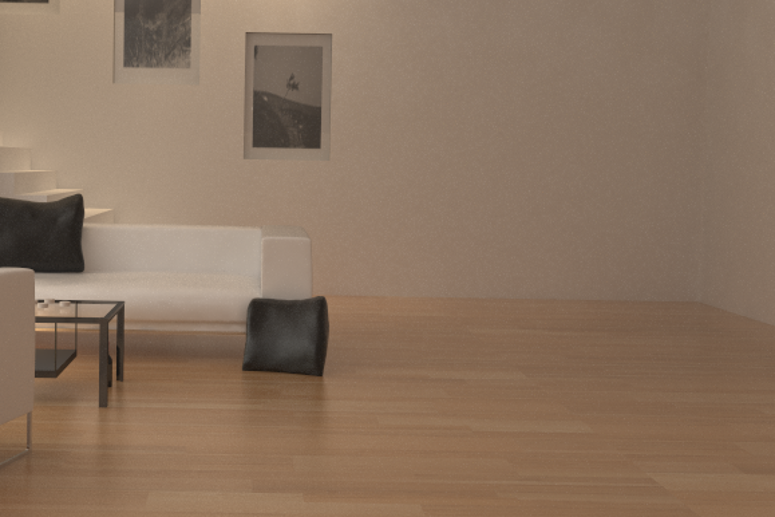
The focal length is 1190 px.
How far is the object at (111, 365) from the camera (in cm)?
615.2
